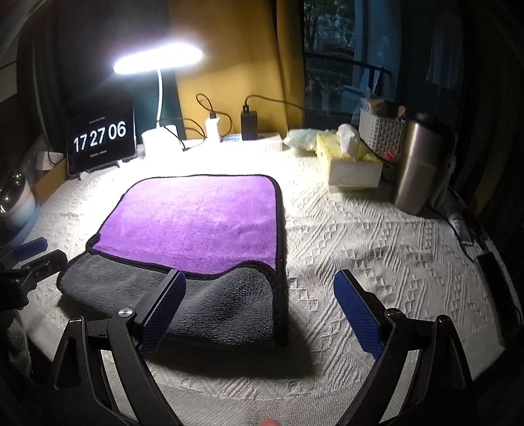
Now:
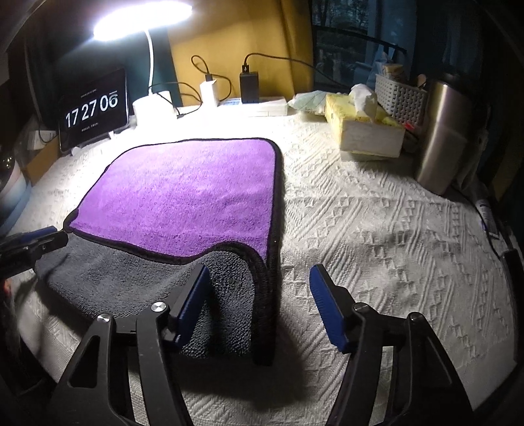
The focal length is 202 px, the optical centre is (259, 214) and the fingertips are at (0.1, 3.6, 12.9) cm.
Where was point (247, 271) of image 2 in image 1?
[265, 280]
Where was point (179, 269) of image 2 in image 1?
[209, 283]
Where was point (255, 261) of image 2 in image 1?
[271, 273]
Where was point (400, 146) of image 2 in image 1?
[378, 178]
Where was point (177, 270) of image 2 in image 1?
[208, 284]
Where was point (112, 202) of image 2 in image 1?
[135, 229]
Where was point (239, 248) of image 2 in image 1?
[257, 264]
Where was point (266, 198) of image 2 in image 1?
[272, 227]
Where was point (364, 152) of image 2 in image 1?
[348, 185]
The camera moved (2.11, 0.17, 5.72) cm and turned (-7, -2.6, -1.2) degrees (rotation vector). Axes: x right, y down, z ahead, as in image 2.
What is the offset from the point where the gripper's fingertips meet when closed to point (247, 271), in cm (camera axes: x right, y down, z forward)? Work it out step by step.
Same point in image 1: (265, 280)
Lens distortion: small
Corrected for the turn = (265, 280) rotated by (7, 2.6, 1.2) degrees = (273, 254)
Disparity in x = 273 - 247 = 26 px
Pixels from centre = 273 - 259 = 14 px
Depth = (focal length * move right - pixels from centre * move ahead) / disparity = (202 * 2.11 - 14 * 5.72) / 26 = (426.22 - 80.08) / 26 = 346.14 / 26 = 13.3 cm
Right of the camera = (x - centre x) * depth / focal length = (247 - 259) * 13.3 / 202 = -0.8 cm
Down from the camera = (y - centre y) * depth / focal length = (271 - 214) * 13.3 / 202 = 3.8 cm
From the fingertips = (right, down, depth) - fingertips = (-0.8, 3.8, 13.3) - (0.1, 3.6, 12.9) = (-0.9, 0.2, 0.4) cm
Between the fingers? yes
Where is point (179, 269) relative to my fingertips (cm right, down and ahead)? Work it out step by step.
Same point in image 1: (209, 283)
Lens distortion: too large to triangulate
Estimated depth: about 15.2 cm
Right of the camera: about -6.6 cm
Down from the camera: about 4.5 cm
From the fingertips = (right, down, depth) - fingertips = (-6.6, 4.5, 15.2) - (0.1, 3.6, 12.9) = (-6.7, 0.9, 2.3) cm
Between the fingers? no
